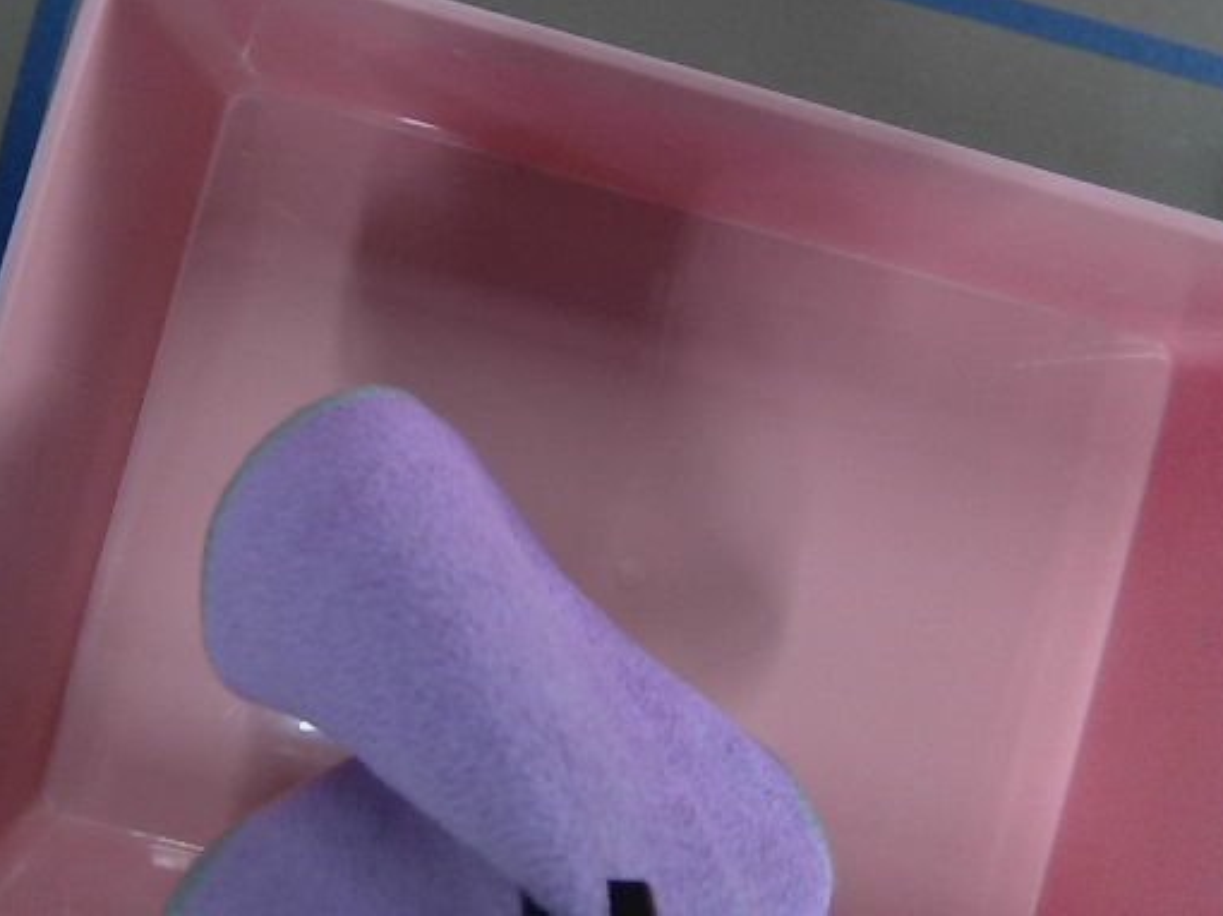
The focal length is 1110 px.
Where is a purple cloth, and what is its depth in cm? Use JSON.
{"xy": [387, 605], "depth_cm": 19.8}
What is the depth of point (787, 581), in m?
0.334
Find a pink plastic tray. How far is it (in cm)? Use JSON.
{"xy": [871, 411], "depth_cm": 33.6}
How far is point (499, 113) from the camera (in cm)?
29.2
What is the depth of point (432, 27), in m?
0.240
